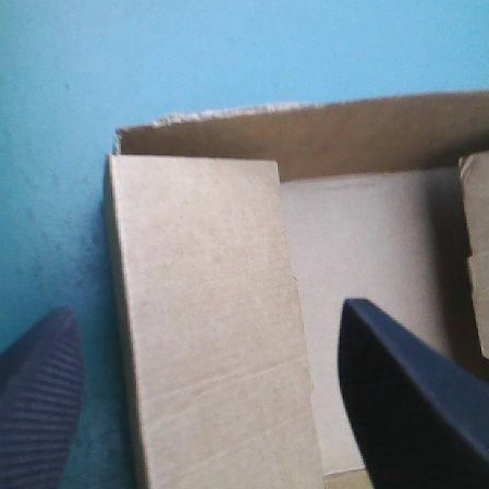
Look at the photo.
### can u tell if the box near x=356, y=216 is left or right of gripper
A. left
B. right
B.

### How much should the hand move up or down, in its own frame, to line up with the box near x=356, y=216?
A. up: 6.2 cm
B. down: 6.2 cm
B.

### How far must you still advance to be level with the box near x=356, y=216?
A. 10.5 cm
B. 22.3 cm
B.

